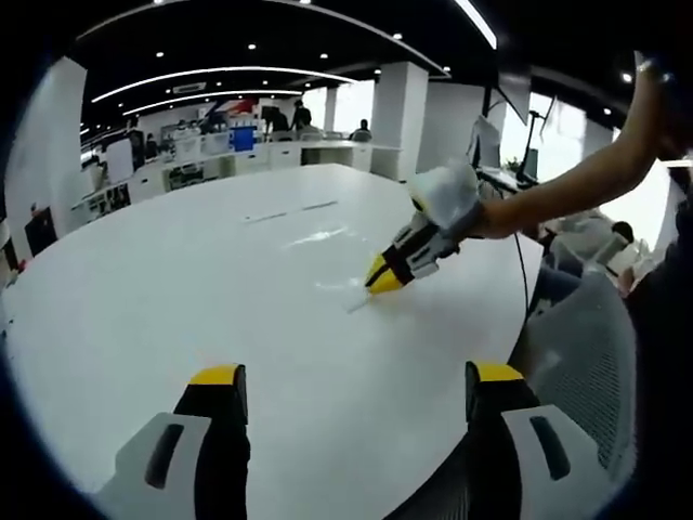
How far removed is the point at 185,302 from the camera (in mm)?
285

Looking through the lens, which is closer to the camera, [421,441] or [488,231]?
[421,441]

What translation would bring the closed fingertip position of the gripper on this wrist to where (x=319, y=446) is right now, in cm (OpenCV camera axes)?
(-2.7, 11.7, 3.2)

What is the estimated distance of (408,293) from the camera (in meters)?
0.359

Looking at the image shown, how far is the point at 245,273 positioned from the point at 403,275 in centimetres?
26.1

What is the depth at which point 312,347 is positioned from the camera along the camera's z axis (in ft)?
0.845

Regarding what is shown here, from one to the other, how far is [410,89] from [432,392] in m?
5.649

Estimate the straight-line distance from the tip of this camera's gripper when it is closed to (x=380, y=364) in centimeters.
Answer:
14.2

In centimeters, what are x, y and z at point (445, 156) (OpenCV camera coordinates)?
(225.6, -257.1, 482.7)

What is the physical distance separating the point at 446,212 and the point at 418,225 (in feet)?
0.229

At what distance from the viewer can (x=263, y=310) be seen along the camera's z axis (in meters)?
0.300

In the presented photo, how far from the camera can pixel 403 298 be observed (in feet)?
1.143

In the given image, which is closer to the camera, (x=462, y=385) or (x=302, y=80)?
(x=462, y=385)

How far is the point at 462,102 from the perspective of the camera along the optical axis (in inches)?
158.21

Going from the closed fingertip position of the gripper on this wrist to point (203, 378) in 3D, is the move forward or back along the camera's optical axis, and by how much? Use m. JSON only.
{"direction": "back", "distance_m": 0.045}

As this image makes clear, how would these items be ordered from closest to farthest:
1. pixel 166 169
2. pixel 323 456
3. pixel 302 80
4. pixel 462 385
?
pixel 323 456 → pixel 462 385 → pixel 166 169 → pixel 302 80

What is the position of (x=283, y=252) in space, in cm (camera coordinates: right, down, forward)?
(-13.5, -1.8, 43.0)

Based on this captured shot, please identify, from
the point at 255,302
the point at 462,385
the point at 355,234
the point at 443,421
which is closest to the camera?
the point at 443,421

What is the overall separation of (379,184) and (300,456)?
3.307 ft

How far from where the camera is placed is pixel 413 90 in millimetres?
4011

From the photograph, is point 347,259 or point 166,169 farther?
point 166,169

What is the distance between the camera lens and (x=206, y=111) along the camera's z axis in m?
4.314

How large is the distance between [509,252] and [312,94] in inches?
297.32

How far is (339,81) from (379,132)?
2540mm

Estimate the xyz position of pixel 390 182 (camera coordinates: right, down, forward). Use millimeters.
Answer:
(182, -387, 1058)

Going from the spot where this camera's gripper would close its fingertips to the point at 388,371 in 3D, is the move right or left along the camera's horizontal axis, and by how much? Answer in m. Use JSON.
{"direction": "right", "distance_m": 0.043}

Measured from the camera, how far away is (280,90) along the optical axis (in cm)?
534.8
